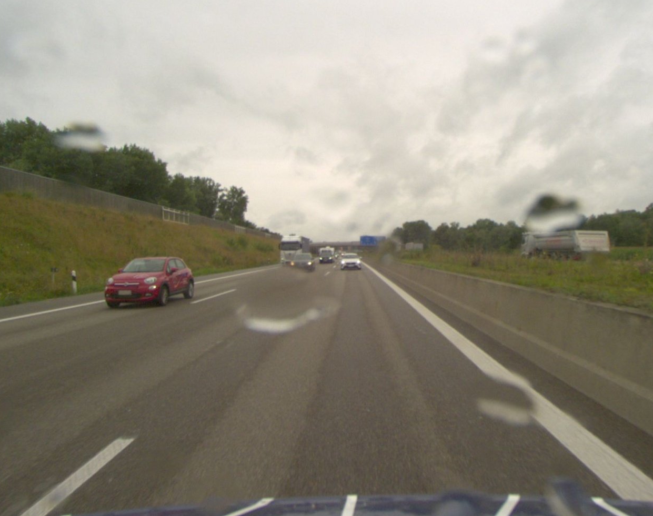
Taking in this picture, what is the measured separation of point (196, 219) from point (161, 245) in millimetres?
31366

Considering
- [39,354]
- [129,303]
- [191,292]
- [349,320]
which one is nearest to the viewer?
[39,354]

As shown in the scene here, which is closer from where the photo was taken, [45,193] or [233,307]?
[233,307]

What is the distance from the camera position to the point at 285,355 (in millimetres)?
8023

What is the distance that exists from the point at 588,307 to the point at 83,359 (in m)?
7.88

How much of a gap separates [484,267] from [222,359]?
35.4 feet

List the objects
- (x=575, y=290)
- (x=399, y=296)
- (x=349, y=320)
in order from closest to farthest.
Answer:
1. (x=575, y=290)
2. (x=349, y=320)
3. (x=399, y=296)

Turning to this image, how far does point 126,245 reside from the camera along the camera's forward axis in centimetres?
4087

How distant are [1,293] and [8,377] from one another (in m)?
18.2

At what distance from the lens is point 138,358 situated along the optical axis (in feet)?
27.0

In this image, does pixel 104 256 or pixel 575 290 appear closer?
pixel 575 290

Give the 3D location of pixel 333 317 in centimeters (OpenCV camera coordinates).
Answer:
(24, 152, 1220)

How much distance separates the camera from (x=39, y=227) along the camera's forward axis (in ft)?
108

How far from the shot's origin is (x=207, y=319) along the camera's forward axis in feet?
42.2

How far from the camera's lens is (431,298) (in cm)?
1430

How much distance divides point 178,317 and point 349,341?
6.46 m

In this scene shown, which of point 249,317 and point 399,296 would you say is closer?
point 249,317

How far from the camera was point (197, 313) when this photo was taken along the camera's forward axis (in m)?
14.3

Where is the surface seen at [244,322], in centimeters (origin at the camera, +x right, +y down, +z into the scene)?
(-197, 160, 1206)

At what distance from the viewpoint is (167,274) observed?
1616cm

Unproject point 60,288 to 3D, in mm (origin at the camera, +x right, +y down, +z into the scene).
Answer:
(-11940, 1370, 22508)

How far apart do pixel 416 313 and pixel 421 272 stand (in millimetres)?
5150

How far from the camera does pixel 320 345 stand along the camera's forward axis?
863 cm
